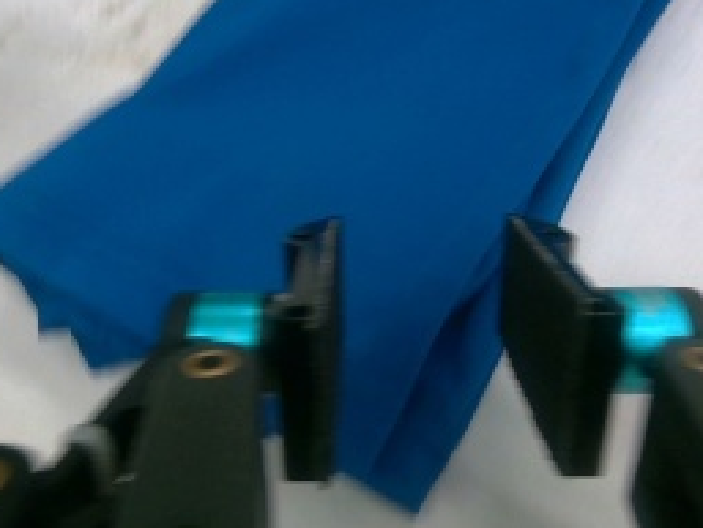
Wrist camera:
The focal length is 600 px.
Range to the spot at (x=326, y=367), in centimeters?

8.1 cm.

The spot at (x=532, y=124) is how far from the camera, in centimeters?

16.0 cm.

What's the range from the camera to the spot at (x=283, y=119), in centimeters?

19.7 cm.

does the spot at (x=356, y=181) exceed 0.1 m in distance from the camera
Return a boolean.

True

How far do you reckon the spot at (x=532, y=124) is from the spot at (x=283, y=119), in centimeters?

8.1 cm.

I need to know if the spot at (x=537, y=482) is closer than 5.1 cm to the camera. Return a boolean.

False

